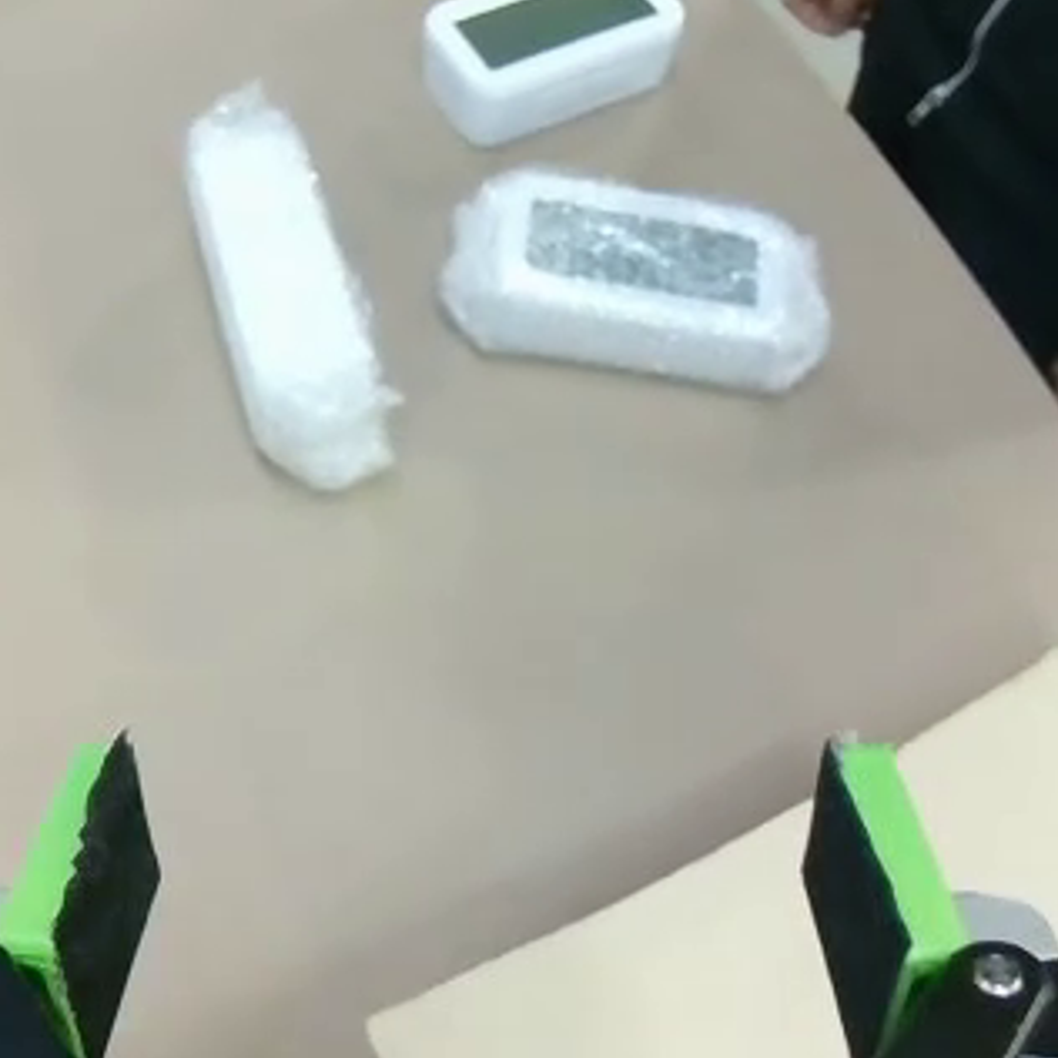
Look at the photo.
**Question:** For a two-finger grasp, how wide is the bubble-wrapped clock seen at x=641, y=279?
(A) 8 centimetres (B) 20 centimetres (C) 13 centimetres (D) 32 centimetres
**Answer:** (A) 8 centimetres

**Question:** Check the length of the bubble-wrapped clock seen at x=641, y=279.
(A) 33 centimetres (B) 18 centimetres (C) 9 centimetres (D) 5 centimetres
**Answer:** (B) 18 centimetres

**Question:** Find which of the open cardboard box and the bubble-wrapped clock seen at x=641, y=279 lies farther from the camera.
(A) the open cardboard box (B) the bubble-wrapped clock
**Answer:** (B) the bubble-wrapped clock

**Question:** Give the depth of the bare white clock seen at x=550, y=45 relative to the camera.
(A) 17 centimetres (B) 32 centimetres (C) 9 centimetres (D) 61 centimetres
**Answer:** (D) 61 centimetres

